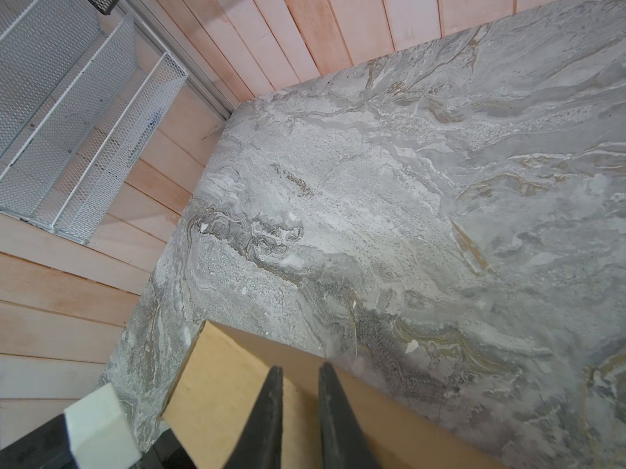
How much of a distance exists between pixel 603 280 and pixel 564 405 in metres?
0.082

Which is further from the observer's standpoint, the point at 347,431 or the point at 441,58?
the point at 441,58

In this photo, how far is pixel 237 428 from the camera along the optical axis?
4.51 inches

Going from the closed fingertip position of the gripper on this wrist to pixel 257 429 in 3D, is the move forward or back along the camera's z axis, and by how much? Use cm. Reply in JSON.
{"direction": "back", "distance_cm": 3.0}

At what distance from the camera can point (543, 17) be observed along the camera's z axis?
0.960 feet

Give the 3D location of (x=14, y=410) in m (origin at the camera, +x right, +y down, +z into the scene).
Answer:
(-0.510, 0.282, 0.426)

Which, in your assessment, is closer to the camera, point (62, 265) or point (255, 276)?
point (255, 276)

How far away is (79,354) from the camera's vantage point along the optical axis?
48.9 cm

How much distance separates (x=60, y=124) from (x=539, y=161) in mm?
641

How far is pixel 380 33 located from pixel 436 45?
0.084 m

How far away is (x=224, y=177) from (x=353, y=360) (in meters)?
0.398

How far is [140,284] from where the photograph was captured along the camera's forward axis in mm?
559

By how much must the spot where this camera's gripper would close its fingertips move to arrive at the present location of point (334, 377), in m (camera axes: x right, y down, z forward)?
(0.013, -0.006, -0.010)

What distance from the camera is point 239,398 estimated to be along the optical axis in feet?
0.390

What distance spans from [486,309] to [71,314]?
647 mm

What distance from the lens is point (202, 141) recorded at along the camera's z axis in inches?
24.79

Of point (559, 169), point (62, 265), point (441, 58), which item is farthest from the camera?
point (62, 265)

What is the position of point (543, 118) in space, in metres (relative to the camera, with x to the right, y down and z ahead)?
(0.211, -0.101, 0.250)

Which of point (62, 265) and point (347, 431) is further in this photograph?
point (62, 265)

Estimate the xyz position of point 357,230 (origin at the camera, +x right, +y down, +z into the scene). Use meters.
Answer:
(0.049, -0.004, 0.303)

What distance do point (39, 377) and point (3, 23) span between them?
0.540 metres

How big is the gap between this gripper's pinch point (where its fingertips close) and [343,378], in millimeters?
119

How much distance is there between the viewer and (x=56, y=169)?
412 millimetres

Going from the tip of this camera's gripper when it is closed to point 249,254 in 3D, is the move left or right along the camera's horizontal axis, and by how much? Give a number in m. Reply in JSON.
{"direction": "left", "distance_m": 0.089}

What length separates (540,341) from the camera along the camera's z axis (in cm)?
19.1

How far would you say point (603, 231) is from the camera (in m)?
0.198

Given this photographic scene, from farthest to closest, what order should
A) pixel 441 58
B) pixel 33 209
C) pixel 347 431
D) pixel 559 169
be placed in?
pixel 33 209 > pixel 441 58 > pixel 559 169 > pixel 347 431
